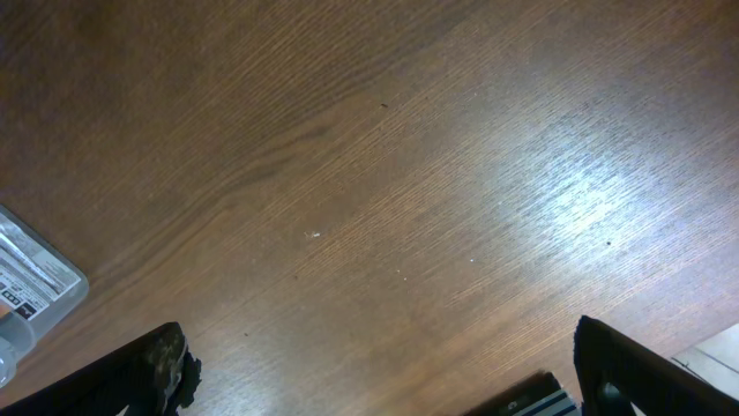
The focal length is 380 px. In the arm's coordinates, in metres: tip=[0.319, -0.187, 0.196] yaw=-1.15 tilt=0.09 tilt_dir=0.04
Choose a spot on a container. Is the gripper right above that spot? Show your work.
Container: at (44, 287)
Where the gripper would land: (358, 162)
Offset right in the picture ≈ -0.237 m
Offset up in the picture ≈ -0.086 m
Picture right, in the arm's axes = (cos(yaw), sin(yaw)) = (cos(-1.15), sin(-1.15)) = (0.408, -0.913)
Picture up, in the arm's axes = (-sin(yaw), cos(yaw)) = (0.913, 0.408)
Move = offset right × picture right + offset up × picture up = -0.237 × (0.408, -0.913) + (-0.086) × (0.913, 0.408) = (-0.175, 0.181) m
Target = tip + move = (0.319, -0.187) + (-0.175, 0.181) = (0.144, -0.006) m
Length of the move = √((-0.175)² + 0.181²) = 0.252 m
Lined up (within 0.02 m)? 0.252 ≥ 0.02, so no
